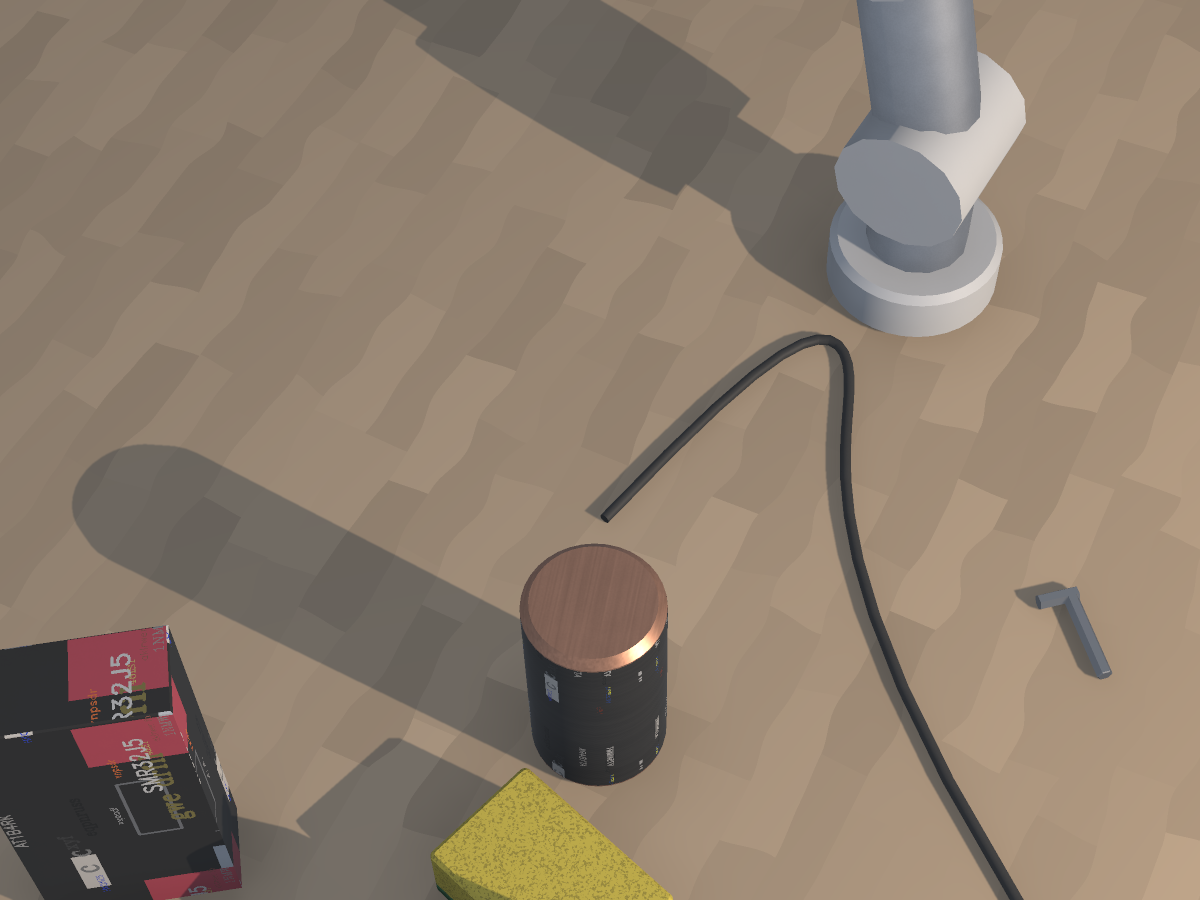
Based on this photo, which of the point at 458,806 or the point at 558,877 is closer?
the point at 558,877

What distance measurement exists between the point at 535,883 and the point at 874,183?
40.1 cm

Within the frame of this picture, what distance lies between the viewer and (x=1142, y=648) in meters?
1.056

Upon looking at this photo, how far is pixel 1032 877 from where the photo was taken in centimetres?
98.8

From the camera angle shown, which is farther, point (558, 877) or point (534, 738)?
point (534, 738)

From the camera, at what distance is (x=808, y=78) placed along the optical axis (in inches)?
50.64

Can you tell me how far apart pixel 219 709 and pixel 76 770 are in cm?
17.5

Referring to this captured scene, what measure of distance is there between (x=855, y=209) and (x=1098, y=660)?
0.267 m

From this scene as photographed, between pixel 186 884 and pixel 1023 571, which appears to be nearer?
pixel 186 884

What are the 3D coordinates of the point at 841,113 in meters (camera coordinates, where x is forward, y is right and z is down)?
(1.269, 0.145, -0.202)

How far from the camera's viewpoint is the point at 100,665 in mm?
861

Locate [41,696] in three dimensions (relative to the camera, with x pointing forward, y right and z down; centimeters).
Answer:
(85.3, -22.6, 10.0)

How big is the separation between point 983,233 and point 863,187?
101mm

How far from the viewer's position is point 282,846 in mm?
1005

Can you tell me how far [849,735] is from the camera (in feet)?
3.386

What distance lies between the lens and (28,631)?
1075 millimetres

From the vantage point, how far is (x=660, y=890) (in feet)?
3.110

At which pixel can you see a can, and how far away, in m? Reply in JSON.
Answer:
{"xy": [596, 663], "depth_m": 0.921}
